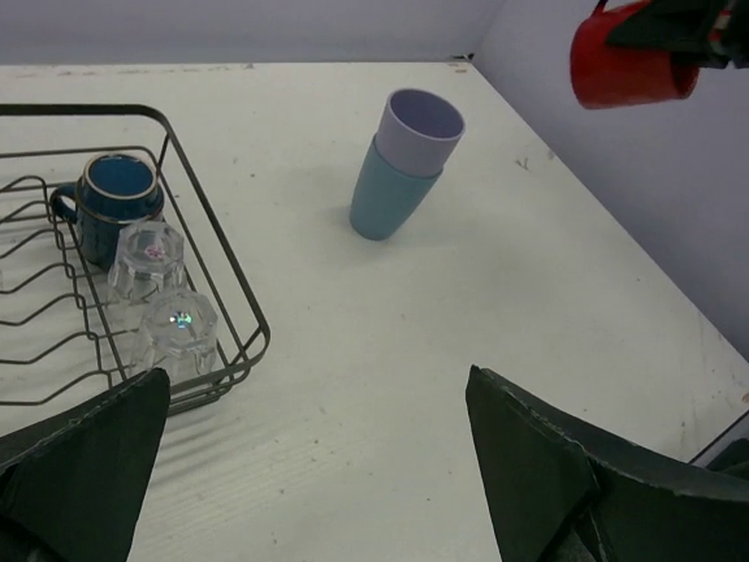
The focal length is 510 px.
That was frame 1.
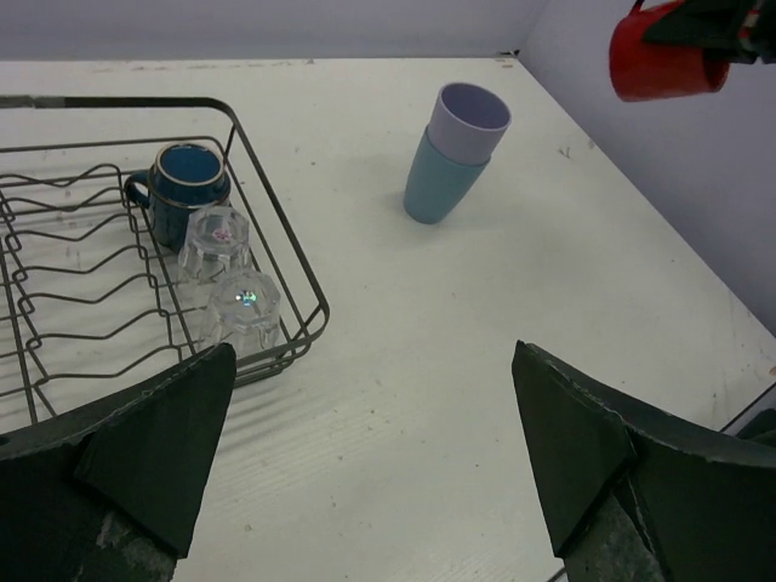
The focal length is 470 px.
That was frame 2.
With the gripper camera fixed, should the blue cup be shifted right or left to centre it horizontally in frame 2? Right.
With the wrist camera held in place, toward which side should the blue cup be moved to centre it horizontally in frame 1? Right.
